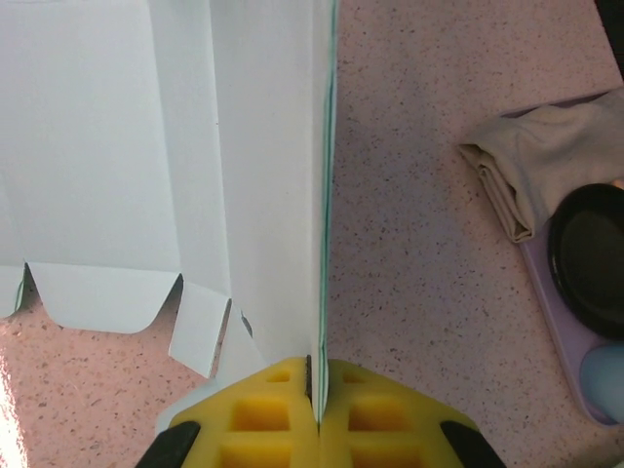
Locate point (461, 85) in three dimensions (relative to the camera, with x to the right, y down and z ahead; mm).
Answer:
(146, -150, 373)

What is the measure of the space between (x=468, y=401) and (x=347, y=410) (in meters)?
0.30

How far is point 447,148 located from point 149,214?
0.27 metres

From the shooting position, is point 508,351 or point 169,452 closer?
point 169,452

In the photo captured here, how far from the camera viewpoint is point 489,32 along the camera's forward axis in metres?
0.40

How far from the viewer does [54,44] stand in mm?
171

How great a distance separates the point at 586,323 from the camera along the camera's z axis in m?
0.34

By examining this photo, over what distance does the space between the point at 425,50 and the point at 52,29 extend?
31.4 centimetres

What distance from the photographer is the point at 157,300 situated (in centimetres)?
21.3

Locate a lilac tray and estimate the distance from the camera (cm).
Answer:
(558, 336), 33.8 cm

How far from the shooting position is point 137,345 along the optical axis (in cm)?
25.6

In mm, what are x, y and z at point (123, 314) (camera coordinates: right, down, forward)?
(-108, 44, 216)

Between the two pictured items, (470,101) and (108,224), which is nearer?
(108,224)

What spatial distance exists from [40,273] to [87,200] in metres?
0.06

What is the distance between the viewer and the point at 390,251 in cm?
32.1

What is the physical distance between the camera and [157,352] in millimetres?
259

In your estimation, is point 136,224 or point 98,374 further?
point 98,374

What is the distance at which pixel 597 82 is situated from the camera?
43.0 cm
